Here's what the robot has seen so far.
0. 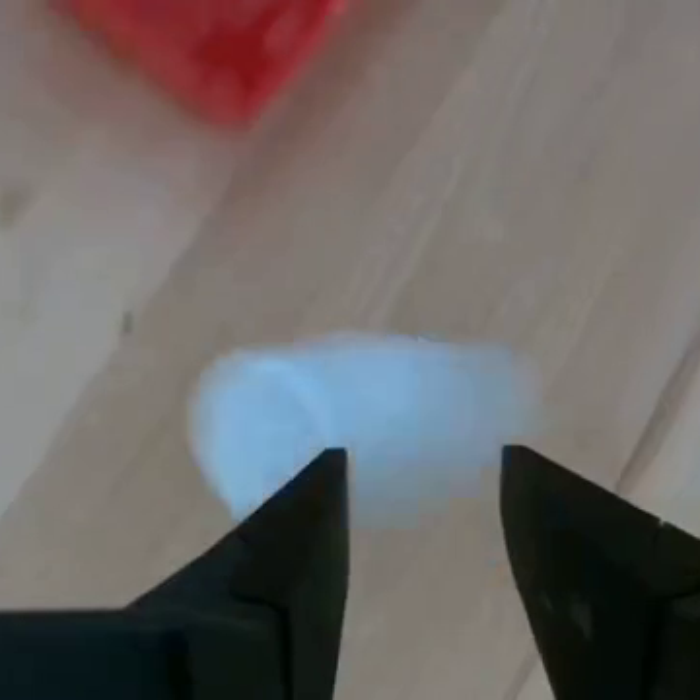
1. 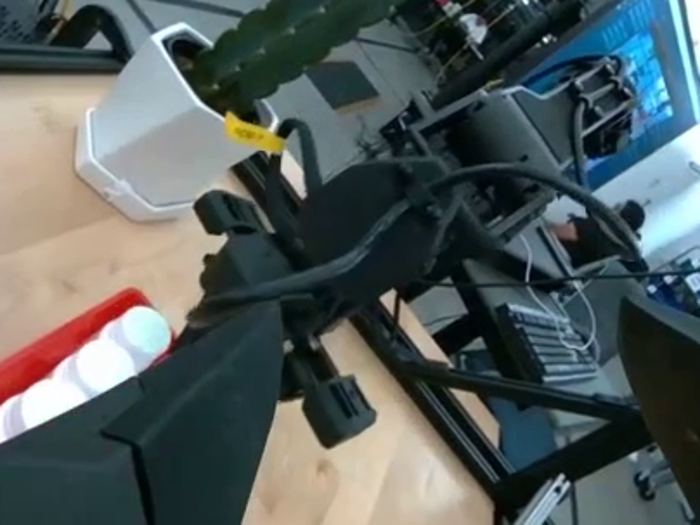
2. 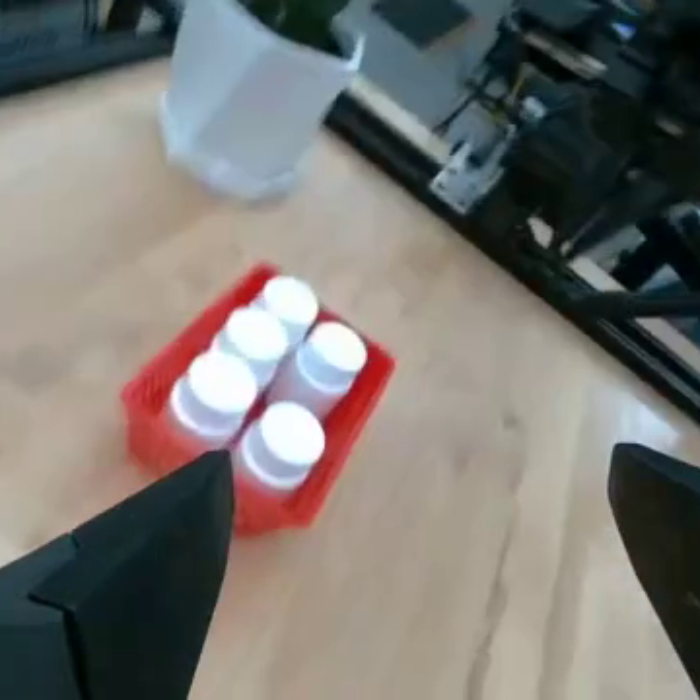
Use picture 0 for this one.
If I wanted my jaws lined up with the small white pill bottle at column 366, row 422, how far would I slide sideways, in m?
left 0.009
